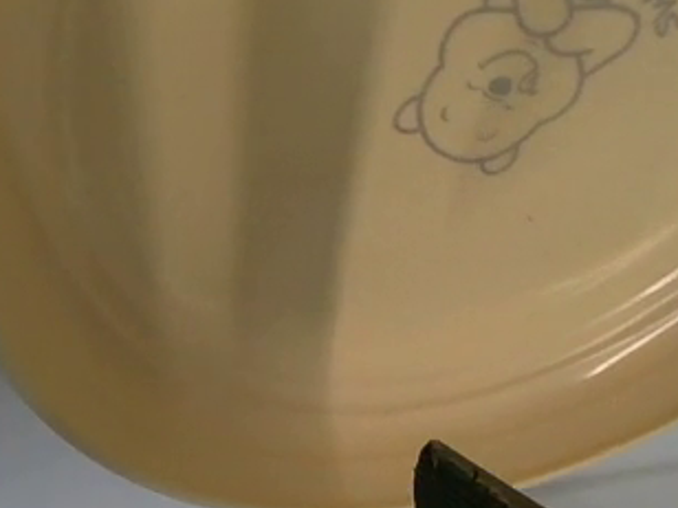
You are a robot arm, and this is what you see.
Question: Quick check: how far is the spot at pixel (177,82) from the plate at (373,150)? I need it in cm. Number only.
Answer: 3.9

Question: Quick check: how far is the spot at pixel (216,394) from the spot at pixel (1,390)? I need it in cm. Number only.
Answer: 4.4

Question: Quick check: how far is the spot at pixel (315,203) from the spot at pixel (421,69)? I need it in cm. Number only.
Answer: 2.9

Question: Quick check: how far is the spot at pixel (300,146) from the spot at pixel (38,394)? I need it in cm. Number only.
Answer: 6.1

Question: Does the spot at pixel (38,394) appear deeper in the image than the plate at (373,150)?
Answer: No.

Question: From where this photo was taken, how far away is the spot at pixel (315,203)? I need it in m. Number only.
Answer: 0.161

